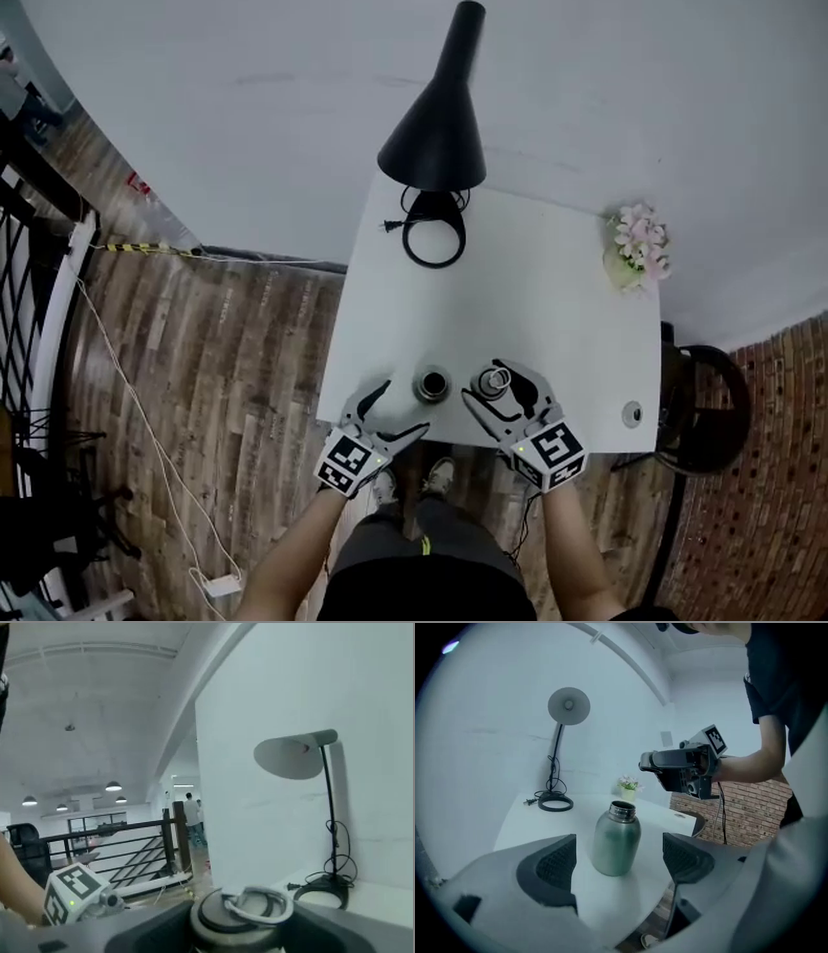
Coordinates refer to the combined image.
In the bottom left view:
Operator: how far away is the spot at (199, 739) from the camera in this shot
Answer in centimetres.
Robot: 148.3 cm
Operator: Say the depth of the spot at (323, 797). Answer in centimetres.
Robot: 45.2 cm
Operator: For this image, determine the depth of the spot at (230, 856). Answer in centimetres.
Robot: 100.6 cm
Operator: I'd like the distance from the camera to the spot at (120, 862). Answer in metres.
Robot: 2.370 m
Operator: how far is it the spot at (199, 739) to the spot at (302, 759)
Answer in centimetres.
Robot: 124.2 cm
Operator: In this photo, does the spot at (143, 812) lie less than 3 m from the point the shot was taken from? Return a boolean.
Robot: false
